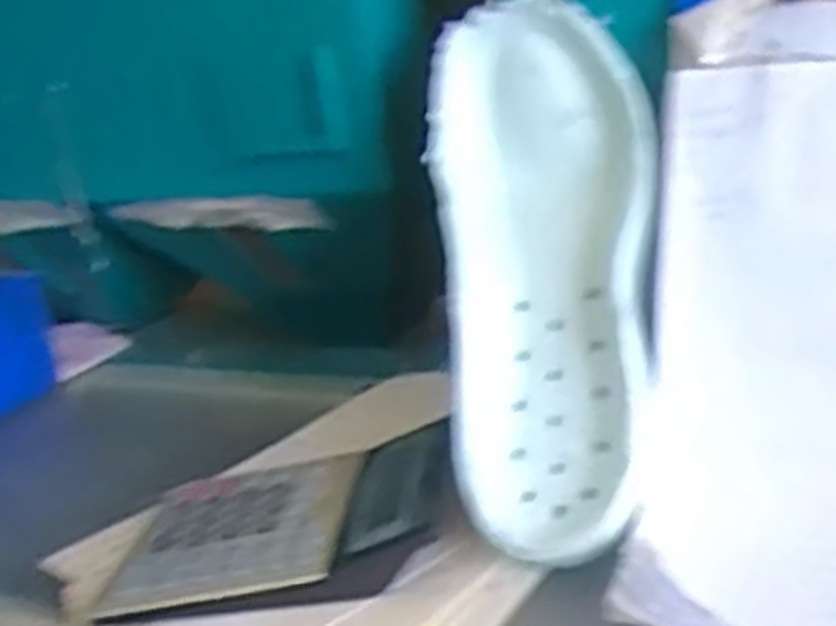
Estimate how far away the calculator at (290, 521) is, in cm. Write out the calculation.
Edges: (110, 581), (437, 499)
Physical size ≈ 18.4 cm
Size in the image = √((437 - 110)² + (581 - 499)²) = 337 px
Focal length ≈ 1070 px
Distance from the camera = focal length × physical size / size in the image = 1070 × 18.4 / 337 = 58.4 cm
